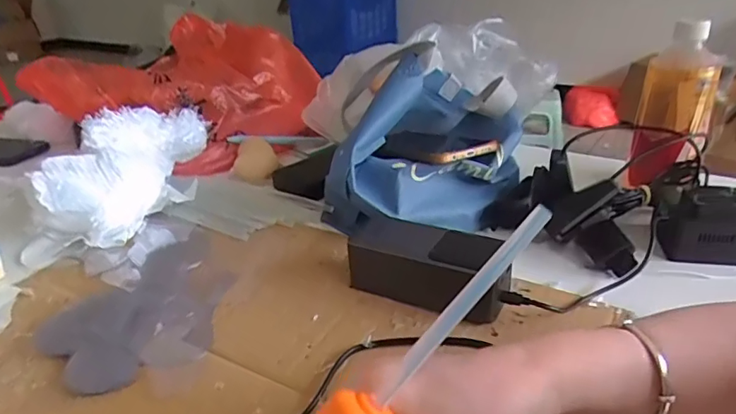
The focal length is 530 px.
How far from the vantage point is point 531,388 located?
251mm

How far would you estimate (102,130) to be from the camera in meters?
0.63

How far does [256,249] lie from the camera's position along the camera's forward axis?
1.730ft

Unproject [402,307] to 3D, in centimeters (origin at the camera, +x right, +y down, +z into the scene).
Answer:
(2.8, 8.3, 43.6)

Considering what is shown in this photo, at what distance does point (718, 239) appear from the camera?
1.500 feet

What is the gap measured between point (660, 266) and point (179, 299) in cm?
42.7

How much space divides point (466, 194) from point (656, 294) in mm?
193

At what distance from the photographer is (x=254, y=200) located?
0.61 meters

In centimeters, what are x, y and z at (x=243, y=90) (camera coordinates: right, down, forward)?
(-20.3, -18.9, 85.7)

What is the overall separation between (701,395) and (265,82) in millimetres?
788

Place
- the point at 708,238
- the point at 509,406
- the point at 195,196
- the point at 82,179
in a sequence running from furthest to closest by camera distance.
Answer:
the point at 195,196
the point at 82,179
the point at 708,238
the point at 509,406

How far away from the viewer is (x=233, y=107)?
84.4cm

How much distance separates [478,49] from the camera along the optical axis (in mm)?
672

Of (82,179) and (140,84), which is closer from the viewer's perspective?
(82,179)

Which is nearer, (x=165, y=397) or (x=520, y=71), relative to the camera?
(x=165, y=397)

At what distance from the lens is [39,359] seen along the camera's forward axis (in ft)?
1.32

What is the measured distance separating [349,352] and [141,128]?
1.414 ft

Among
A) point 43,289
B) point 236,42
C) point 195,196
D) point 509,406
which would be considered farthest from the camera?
point 236,42

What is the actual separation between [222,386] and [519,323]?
228 mm

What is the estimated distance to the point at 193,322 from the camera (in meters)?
0.43

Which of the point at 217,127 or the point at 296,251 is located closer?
the point at 296,251

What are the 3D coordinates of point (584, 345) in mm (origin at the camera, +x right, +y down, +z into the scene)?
(112, 72, 273)

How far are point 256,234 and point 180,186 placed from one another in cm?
14.6
